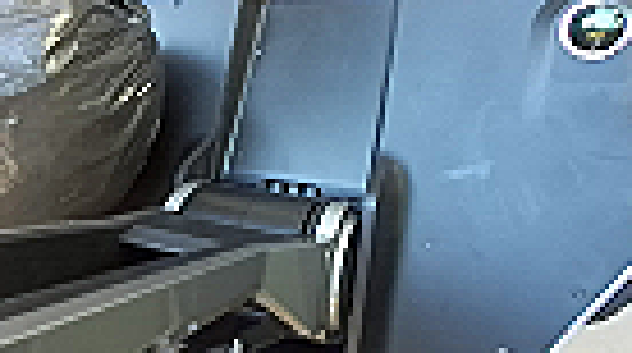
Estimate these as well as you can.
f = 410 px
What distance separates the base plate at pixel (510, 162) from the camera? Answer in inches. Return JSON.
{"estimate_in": 15.5}
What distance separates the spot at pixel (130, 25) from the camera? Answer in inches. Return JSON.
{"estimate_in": 14.0}
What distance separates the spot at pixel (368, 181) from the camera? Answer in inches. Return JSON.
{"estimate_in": 17.3}
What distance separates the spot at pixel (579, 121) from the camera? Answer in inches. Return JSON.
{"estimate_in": 15.1}
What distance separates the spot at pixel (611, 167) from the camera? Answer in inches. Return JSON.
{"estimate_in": 14.7}
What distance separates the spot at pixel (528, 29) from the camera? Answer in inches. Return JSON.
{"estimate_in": 15.8}
